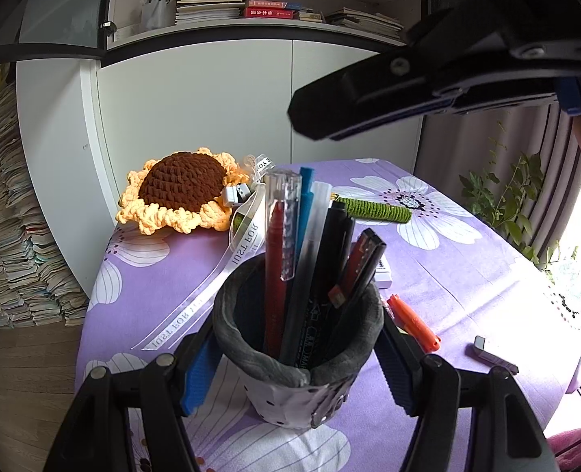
The camera is separated from pixel [247, 226] by 25.7 cm.
From the camera's viewpoint, the closer of the purple flowered desk at [443, 266] and pixel [217, 449] is pixel [217, 449].
Between pixel [277, 228] and pixel [168, 315], the one more in the foreground is pixel [277, 228].
The camera is separated from pixel [500, 325] by 17.9 cm.
The depth of pixel [332, 54] is 57.8 cm.
From the viewpoint of this photo, pixel [394, 310] is 20.6 cm away.
Pixel [500, 325] and pixel [277, 228] are 25.8 cm apart.
